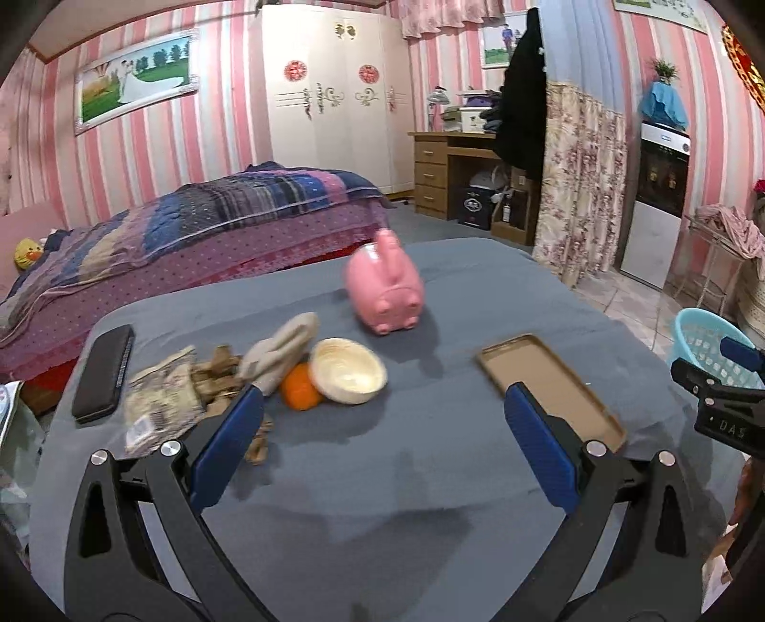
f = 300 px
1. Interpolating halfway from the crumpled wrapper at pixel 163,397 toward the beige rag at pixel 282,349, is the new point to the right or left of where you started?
right
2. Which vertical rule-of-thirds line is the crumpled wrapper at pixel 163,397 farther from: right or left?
right
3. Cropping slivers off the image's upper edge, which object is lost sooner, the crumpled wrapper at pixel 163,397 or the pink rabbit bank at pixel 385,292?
the pink rabbit bank
